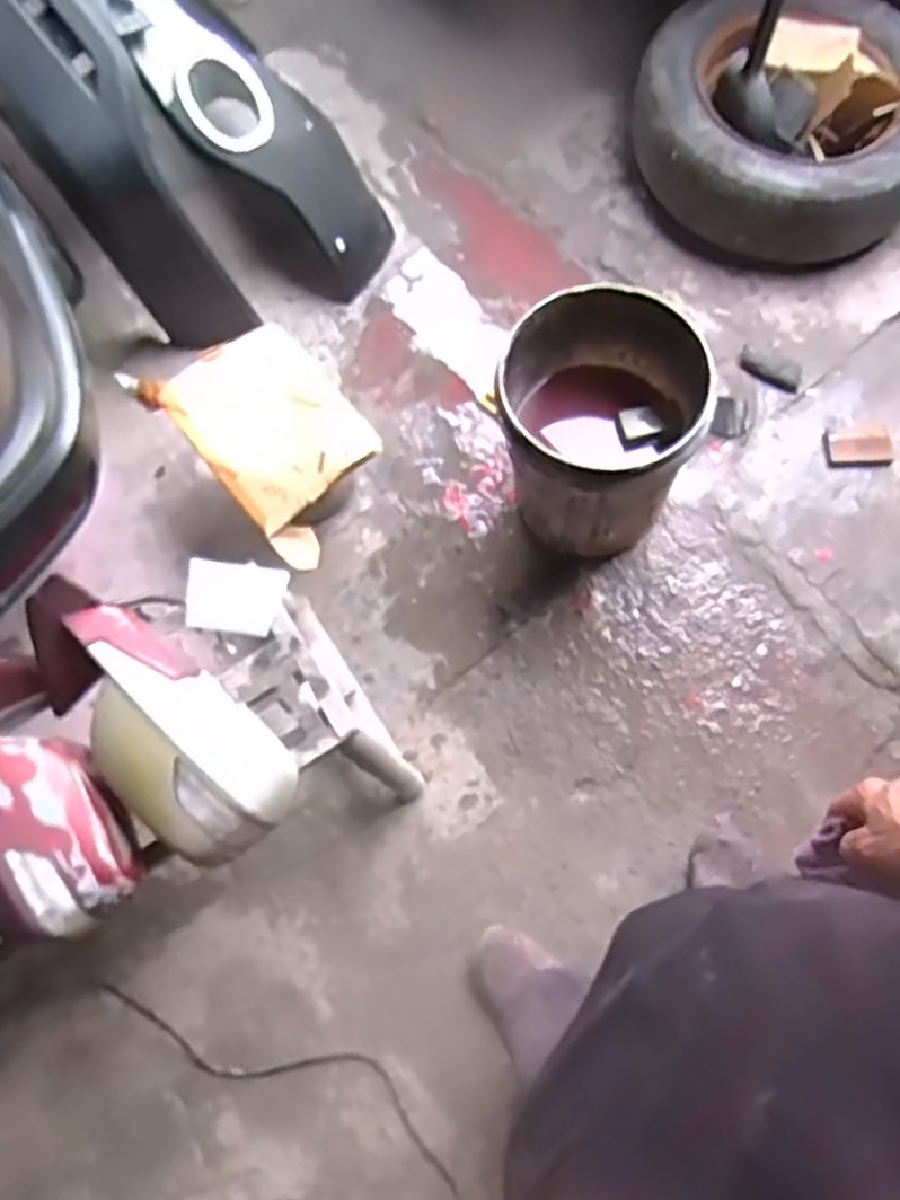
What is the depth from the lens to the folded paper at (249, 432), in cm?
136.6
